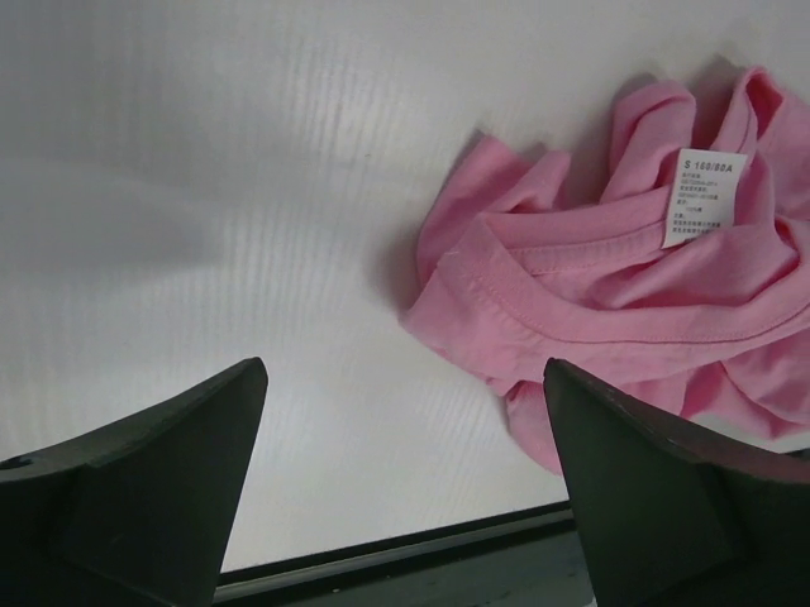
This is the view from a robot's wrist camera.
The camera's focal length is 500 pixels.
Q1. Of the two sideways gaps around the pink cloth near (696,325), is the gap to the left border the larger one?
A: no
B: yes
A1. B

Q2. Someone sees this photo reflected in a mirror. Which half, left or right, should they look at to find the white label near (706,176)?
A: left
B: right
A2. A

